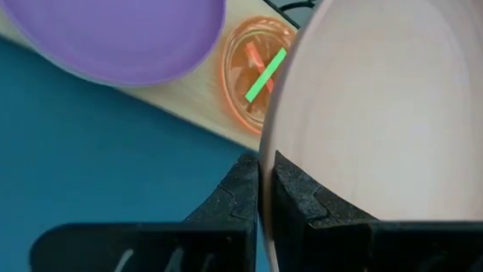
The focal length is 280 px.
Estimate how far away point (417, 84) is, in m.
0.158
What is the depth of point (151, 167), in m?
0.331
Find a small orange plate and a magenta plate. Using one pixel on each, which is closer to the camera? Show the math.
Small orange plate: pixel (262, 31), depth ≈ 37.9 cm
Magenta plate: pixel (120, 18), depth ≈ 24.5 cm
Comparison: 24.5 < 37.9
Closer to the camera: magenta plate
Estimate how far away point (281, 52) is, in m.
0.396
